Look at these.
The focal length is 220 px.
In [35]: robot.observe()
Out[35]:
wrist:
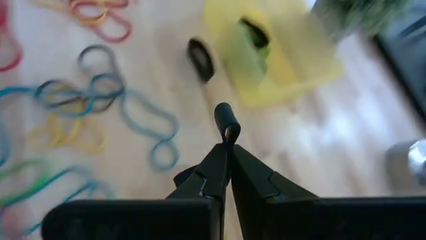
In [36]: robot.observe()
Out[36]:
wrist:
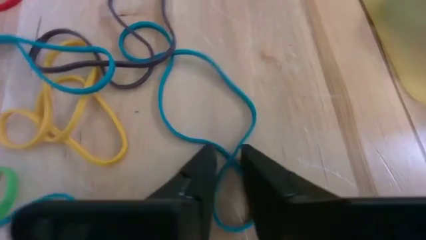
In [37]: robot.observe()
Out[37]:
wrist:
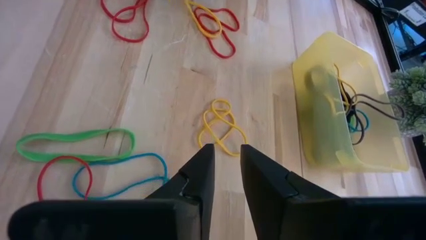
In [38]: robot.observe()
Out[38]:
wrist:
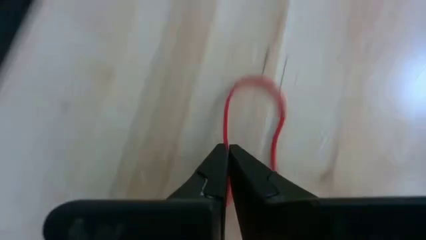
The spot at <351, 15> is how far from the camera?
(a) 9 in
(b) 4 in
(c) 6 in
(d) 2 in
(c) 6 in
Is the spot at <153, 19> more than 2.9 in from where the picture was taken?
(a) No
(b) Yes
(b) Yes
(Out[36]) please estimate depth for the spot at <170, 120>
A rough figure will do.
4 in
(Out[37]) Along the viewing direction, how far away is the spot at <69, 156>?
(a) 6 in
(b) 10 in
(a) 6 in
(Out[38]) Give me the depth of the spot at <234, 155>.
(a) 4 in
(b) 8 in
(a) 4 in
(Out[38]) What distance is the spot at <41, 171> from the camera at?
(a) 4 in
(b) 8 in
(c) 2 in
(a) 4 in
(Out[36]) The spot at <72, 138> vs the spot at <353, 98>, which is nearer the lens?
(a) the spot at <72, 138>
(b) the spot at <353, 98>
(a) the spot at <72, 138>
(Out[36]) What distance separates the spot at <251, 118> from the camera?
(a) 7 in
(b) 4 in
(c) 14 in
(b) 4 in
